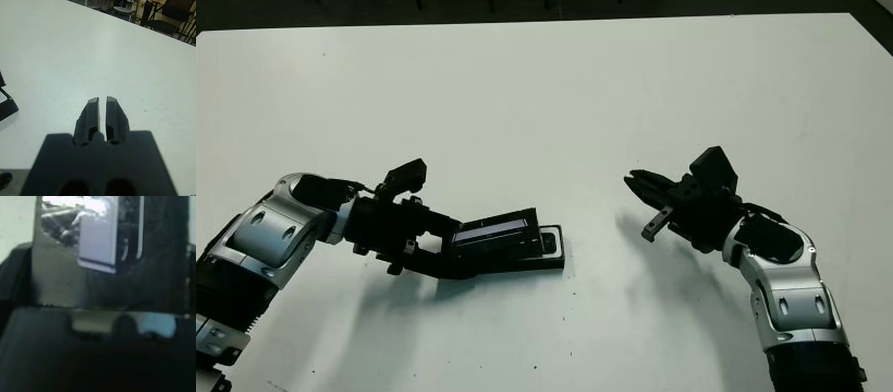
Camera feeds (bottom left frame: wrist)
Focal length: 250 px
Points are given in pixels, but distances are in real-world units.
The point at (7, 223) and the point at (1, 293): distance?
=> 3.0 inches
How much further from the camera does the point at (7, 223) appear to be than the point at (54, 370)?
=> 3.6 inches
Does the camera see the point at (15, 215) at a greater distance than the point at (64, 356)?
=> Yes
